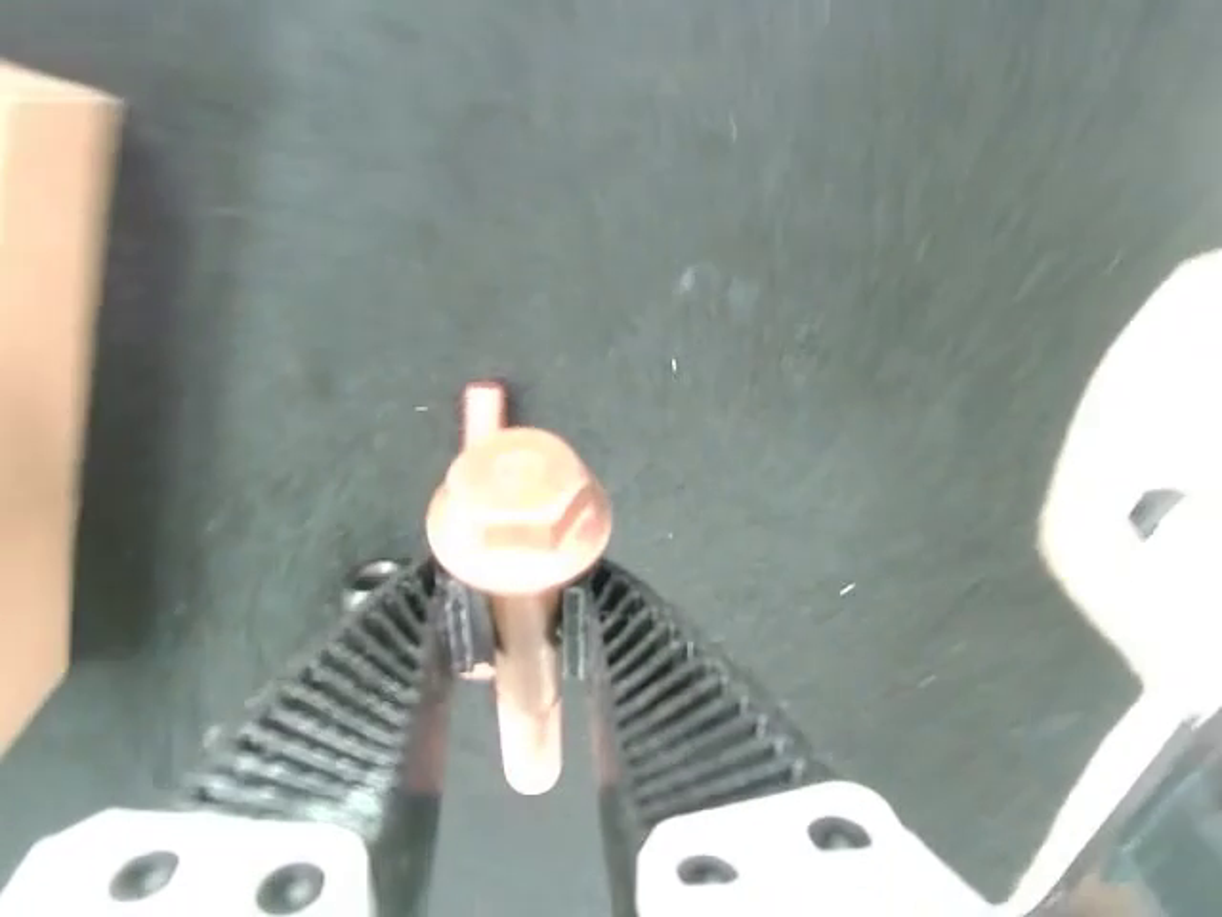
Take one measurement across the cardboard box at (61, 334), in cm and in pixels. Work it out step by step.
True size ≈ 15.2 cm
Opposite edges: (61, 81), (61, 682)
Size in pixels = 682 − 81 = 601 px
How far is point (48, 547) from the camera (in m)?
0.206
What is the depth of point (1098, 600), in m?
0.221
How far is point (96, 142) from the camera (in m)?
0.188
